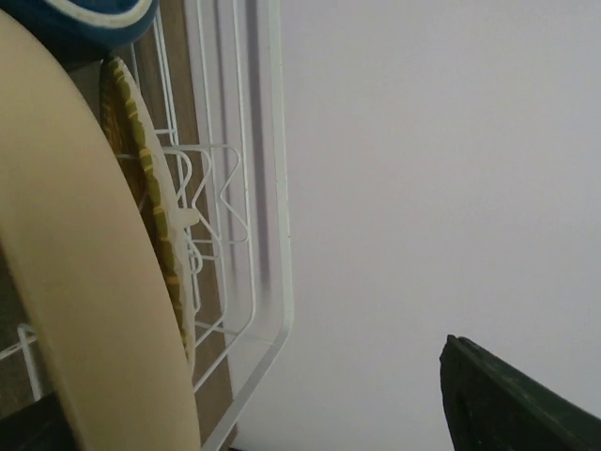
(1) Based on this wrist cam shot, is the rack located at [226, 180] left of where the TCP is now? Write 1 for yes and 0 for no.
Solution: 1
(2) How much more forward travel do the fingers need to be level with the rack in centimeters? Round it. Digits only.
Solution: 30
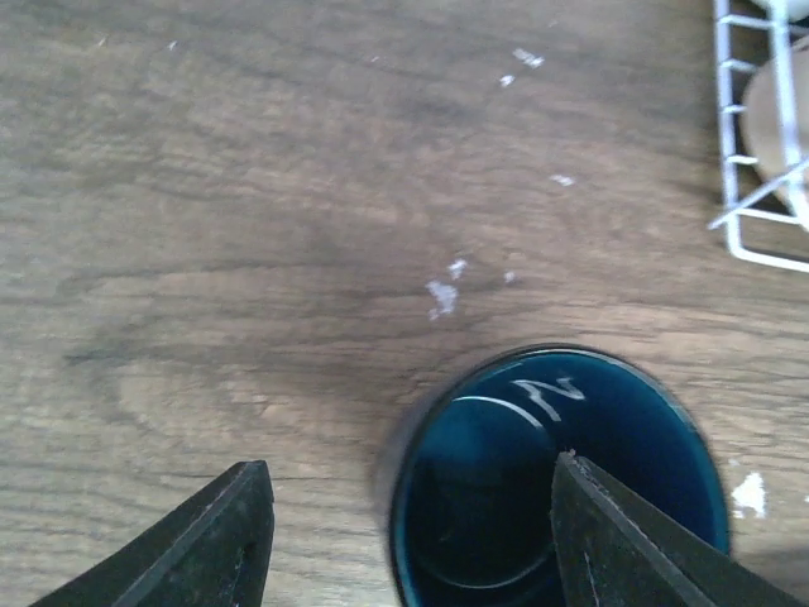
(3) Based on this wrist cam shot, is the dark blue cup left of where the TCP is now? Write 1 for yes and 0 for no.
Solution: 0
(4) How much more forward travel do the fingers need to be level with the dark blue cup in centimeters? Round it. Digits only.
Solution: 8
